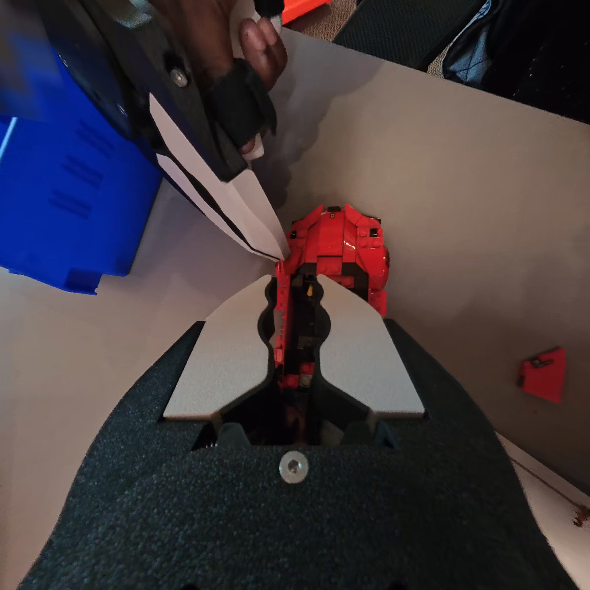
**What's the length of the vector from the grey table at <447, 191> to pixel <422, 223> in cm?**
2.7 cm

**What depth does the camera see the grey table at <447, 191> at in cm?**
16.9 cm

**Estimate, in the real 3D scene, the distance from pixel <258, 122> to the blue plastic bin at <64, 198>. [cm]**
13.7 cm

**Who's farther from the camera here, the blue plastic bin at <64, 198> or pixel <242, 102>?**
The blue plastic bin at <64, 198>

